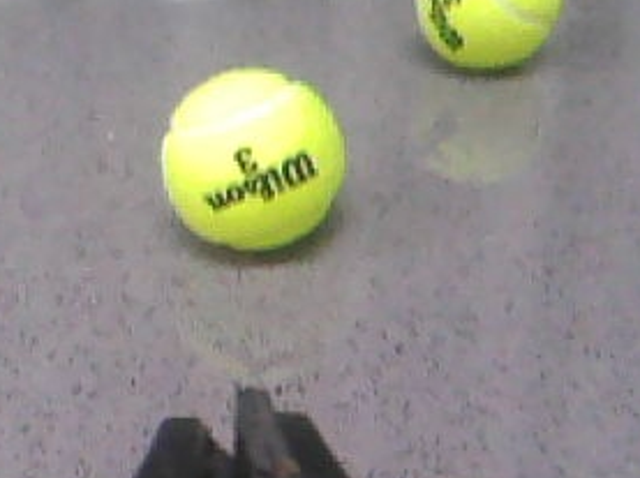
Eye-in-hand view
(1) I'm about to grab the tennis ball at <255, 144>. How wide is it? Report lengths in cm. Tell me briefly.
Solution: 6.2 cm wide.
